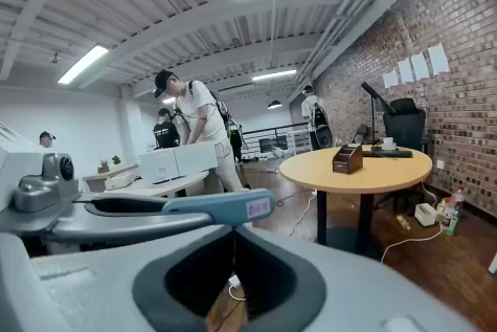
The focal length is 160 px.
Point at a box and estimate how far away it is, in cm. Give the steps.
Location: (197, 157)
Opposite edges: (177, 162), (215, 152)
Size in pixels = √((215 − 177)² + (162 − 152)²) = 39 px
Physical size ≈ 34.5 cm
Distance from the camera = focal length × physical size ÷ size in pixels = 160 × 34.5 ÷ 39 = 141.5 cm
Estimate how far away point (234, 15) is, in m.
1.889
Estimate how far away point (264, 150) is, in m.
5.177
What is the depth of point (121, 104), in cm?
392.1
